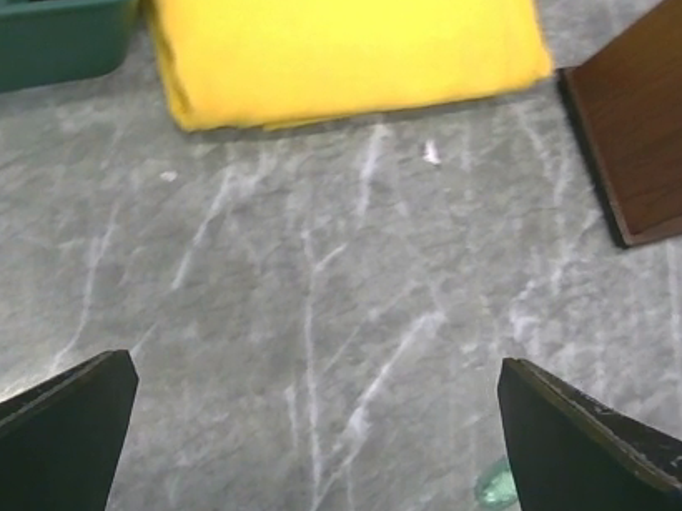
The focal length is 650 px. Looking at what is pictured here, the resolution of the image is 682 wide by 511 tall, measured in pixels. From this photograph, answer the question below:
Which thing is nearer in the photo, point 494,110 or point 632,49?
point 632,49

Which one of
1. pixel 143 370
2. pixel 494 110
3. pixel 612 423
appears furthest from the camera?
pixel 494 110

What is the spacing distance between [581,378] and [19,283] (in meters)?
0.356

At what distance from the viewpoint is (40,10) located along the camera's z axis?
29.2 cm

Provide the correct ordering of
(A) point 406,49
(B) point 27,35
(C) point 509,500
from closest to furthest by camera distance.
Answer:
1. (B) point 27,35
2. (C) point 509,500
3. (A) point 406,49

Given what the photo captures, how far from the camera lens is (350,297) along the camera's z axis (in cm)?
39.9

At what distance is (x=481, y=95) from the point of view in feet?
1.500

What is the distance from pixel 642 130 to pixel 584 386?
0.179 metres

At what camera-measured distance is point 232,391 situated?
357mm

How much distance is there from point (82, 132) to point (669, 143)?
0.367 metres

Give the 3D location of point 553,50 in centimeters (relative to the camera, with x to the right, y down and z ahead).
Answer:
(16.7, -16.1, 52.1)

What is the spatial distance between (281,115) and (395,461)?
0.214m

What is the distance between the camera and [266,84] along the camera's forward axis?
0.382m

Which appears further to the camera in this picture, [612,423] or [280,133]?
[280,133]

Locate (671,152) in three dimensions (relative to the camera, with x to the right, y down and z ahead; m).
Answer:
(0.217, -0.068, 0.430)

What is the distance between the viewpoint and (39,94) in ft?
1.199

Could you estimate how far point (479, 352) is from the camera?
42.0 cm

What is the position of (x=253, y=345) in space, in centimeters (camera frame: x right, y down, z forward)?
(-5.0, 5.1, 36.9)

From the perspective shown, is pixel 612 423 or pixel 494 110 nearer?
pixel 612 423

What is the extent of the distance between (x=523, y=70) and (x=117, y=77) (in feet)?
0.888

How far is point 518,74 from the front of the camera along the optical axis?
18.16 inches

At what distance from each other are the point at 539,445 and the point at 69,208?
30.6 centimetres

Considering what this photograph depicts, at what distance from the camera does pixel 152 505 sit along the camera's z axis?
32.6cm
